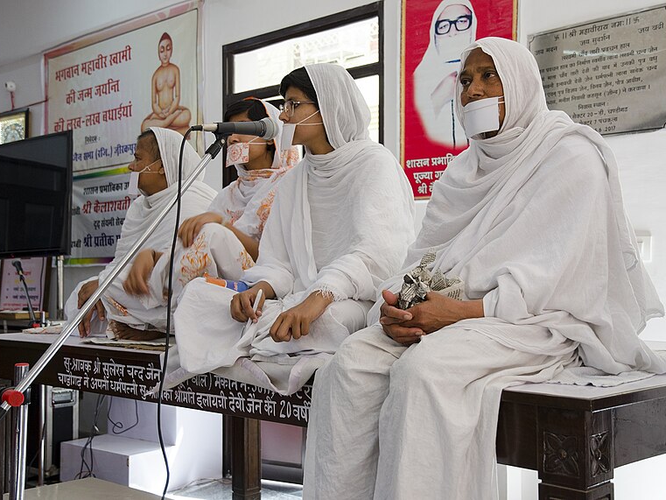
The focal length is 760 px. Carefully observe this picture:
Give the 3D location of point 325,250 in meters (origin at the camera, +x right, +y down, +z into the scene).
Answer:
(-0.03, 0.00, 2.77)

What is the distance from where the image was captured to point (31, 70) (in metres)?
6.81

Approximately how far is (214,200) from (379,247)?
131 centimetres

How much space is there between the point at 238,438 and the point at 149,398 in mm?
901

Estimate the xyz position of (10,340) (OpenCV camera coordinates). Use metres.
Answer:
(-1.42, 0.40, 3.35)

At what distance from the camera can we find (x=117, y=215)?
19.4ft

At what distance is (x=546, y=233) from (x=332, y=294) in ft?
2.31

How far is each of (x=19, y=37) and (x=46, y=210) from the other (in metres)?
2.36

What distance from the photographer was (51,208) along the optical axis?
17.6 ft

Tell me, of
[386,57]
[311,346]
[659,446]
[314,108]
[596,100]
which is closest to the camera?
[659,446]

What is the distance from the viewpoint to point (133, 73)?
5.94m

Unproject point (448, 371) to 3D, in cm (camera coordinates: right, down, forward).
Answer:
(26, 27, 170)

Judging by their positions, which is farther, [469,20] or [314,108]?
[469,20]

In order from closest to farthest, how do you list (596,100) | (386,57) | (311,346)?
(311,346) → (596,100) → (386,57)

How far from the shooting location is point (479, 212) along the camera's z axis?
7.02ft

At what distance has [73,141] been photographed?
644cm

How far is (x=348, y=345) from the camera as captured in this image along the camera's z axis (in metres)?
1.91

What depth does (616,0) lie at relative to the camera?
3.38m

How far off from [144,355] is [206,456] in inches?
87.9

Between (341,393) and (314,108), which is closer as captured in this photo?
(341,393)

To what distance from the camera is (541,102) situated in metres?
2.17

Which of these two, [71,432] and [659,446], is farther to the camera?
[71,432]

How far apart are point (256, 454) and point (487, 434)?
2.16m
